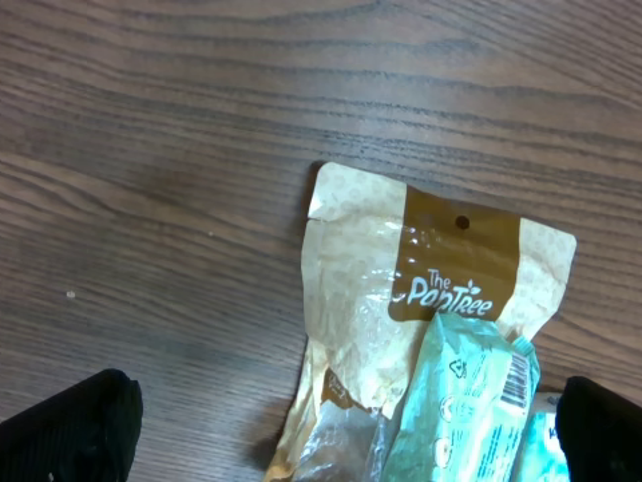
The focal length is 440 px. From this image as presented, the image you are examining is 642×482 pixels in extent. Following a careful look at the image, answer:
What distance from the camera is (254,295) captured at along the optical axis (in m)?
0.231

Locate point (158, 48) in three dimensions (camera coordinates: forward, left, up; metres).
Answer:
(0.203, 0.074, 0.088)

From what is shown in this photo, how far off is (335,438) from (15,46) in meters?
0.238

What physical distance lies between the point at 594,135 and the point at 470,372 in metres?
0.146

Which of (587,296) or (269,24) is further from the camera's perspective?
(587,296)

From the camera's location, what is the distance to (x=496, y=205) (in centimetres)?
23.1

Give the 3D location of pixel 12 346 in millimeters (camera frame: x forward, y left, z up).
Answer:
(227, 156, -53)

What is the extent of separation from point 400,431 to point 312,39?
0.625 ft

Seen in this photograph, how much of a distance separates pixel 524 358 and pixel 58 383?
0.794ft

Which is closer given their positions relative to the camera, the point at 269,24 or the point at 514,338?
the point at 269,24

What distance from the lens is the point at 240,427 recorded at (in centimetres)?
24.7

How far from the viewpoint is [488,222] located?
0.220 meters

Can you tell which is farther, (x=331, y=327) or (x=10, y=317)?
(x=10, y=317)

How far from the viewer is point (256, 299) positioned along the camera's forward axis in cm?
23.1

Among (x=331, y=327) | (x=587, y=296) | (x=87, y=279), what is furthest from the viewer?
(x=587, y=296)

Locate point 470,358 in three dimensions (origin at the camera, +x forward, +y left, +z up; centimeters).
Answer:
(19.5, -6.8, -5.4)

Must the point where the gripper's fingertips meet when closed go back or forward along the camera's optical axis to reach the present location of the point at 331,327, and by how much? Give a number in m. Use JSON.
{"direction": "forward", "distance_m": 0.105}

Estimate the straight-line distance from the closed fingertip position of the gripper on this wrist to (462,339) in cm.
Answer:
11.9

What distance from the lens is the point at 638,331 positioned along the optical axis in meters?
0.255

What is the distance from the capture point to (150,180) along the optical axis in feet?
0.704

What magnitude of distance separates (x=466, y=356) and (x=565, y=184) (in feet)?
0.377

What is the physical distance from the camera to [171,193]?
0.217m

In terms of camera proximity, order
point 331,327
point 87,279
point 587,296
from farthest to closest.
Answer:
point 587,296 > point 87,279 > point 331,327

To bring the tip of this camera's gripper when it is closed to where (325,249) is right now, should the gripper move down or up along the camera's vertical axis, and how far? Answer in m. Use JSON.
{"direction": "up", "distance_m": 0.030}

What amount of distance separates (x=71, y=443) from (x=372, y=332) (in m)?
0.135

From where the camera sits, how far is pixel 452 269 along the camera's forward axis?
0.204m

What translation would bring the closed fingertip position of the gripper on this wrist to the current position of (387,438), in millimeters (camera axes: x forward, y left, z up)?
(115, -28, -62)
